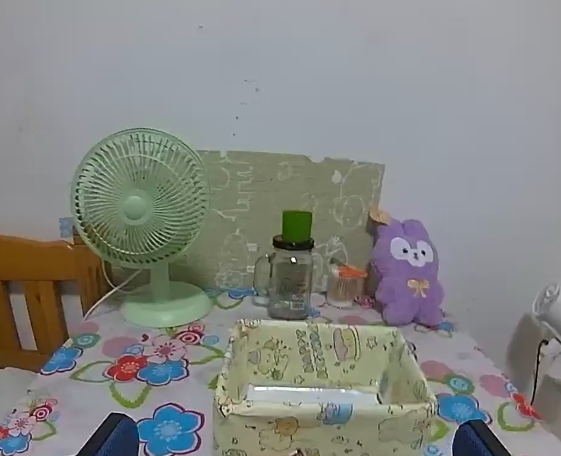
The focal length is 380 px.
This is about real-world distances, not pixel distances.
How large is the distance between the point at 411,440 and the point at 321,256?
0.516 m

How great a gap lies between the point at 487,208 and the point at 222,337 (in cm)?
64.1

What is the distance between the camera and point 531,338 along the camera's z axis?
85.4 cm

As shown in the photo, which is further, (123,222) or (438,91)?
(438,91)

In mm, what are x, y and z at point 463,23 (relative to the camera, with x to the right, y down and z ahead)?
(390, -482, 688)

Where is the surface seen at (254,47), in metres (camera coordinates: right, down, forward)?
(-0.053, -0.361, 0.690)

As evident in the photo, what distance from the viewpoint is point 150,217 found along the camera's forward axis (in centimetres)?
51.8

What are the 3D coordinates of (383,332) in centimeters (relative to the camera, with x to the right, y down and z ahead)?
(12.2, 12.1, 42.2)

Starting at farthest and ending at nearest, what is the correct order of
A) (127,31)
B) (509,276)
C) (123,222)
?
1. (509,276)
2. (127,31)
3. (123,222)

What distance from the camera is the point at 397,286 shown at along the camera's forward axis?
0.663 metres

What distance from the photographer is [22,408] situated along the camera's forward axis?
1.154ft

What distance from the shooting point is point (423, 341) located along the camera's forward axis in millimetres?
595

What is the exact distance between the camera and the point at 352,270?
696mm

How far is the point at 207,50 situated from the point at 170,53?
2.88 inches

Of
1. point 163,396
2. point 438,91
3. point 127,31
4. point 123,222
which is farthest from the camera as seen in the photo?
point 438,91

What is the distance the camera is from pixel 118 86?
0.687 m

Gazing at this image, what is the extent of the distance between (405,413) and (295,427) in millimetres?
95

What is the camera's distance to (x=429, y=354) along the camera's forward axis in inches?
21.66

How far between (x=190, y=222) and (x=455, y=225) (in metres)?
0.569

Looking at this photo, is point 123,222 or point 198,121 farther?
point 198,121

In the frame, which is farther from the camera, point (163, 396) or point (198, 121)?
point (198, 121)

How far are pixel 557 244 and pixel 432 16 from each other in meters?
0.644

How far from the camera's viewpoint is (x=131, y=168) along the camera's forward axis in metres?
0.503
